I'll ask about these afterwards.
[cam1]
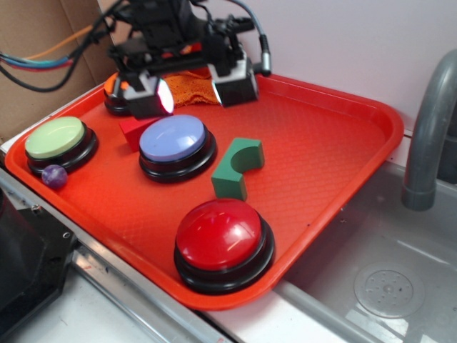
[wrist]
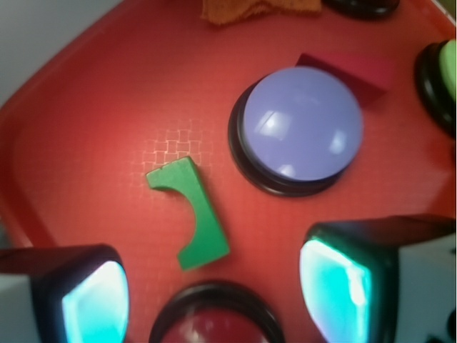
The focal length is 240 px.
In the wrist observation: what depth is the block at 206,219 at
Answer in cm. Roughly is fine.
approx. 13 centimetres
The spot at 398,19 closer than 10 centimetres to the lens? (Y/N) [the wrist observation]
N
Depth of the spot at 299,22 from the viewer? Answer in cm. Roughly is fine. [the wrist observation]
approx. 18 centimetres
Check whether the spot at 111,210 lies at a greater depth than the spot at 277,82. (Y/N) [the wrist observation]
Y
